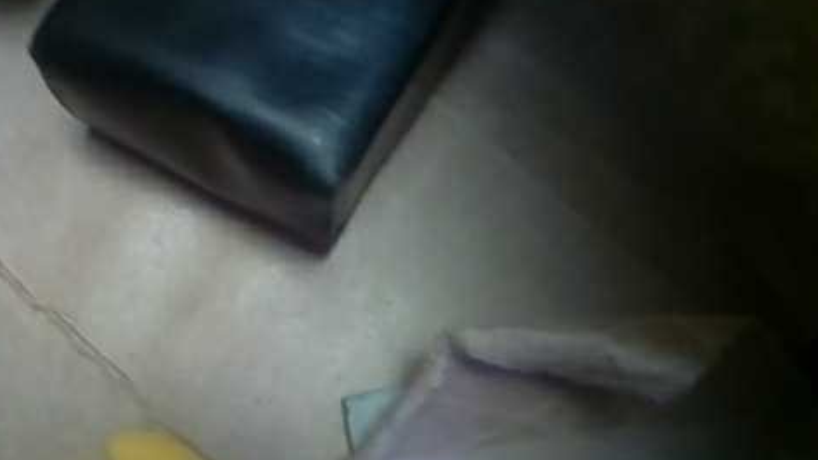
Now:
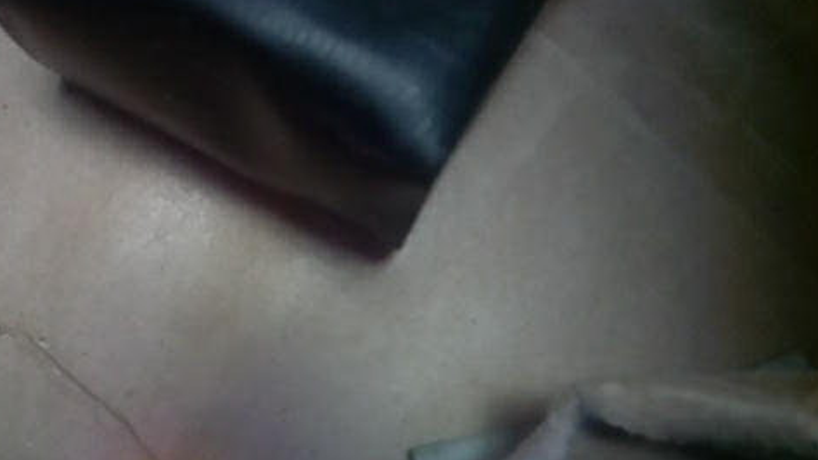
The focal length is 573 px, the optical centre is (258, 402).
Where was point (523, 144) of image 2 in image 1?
[422, 176]
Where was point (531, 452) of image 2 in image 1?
[421, 387]
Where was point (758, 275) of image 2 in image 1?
[606, 268]
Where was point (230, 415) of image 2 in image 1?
[208, 372]
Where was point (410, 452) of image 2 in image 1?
[343, 399]
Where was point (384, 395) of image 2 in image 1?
[322, 357]
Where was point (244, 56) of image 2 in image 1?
[214, 114]
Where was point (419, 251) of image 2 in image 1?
[347, 252]
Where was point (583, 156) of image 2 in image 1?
[467, 184]
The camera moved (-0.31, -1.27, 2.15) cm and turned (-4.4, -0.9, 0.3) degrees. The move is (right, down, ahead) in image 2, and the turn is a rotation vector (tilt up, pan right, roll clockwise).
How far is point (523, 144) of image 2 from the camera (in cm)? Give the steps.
Same point in image 1: (422, 176)
Lens distortion: too large to triangulate
Estimated depth ≈ 6.2 cm
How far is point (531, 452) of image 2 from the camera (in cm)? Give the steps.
Same point in image 1: (421, 387)
Lens distortion: small
Corrected for the turn = (421, 387) rotated by (4.4, 0.9, -0.3) degrees = (431, 342)
Parallax in y = 342 - 452 = -110 px
Pixels from centre = 342 - 402 = -60 px
Depth = (focal length × move down - pixels from centre × move ahead) / parallax = (573 × (-1.27) - (-60) × 2.15) / (-110) = (-727.71 - (-129)) / (-110) = -598.71 / (-110) = 5.4 cm
